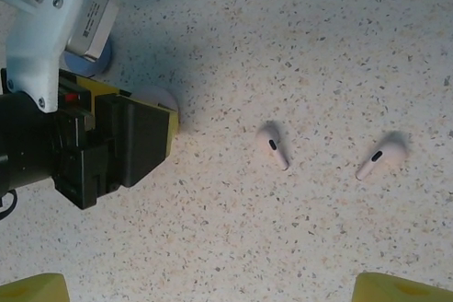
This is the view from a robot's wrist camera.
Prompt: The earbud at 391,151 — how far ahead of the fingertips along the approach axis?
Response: 0.129 m

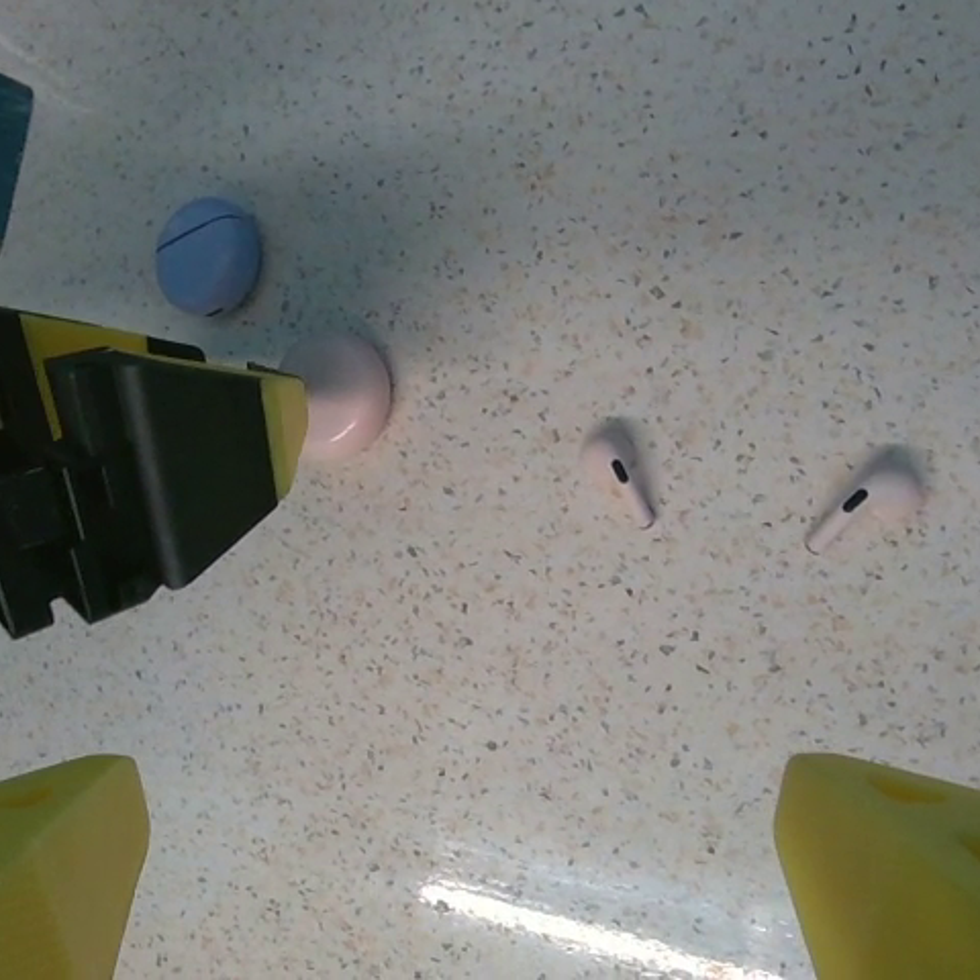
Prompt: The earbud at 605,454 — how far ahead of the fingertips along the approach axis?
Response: 0.162 m

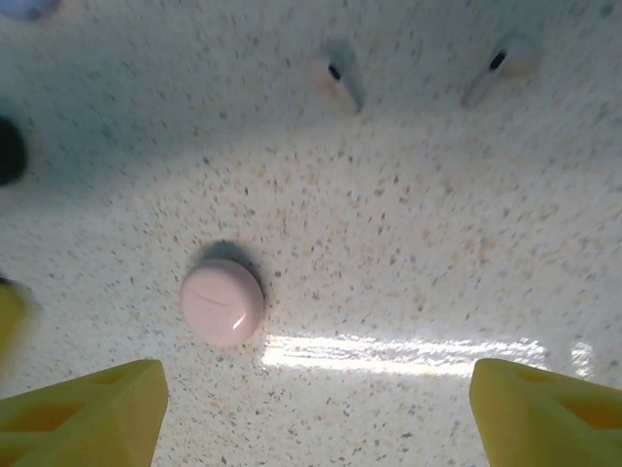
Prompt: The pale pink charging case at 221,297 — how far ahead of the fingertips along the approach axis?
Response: 0.098 m

